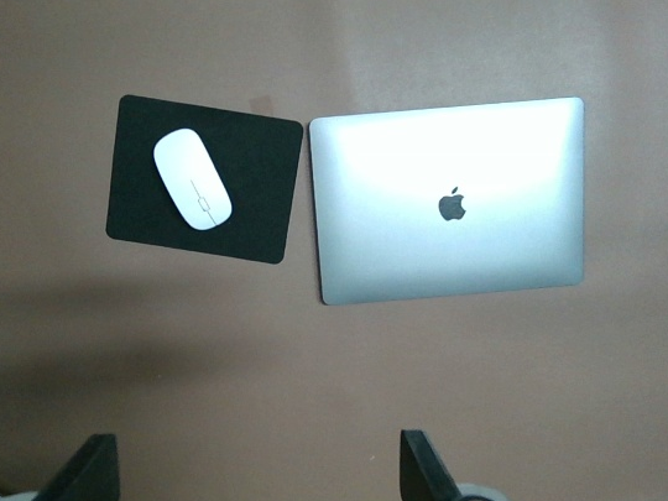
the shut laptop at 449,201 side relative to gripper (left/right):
right
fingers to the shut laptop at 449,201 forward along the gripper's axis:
38.4 centimeters
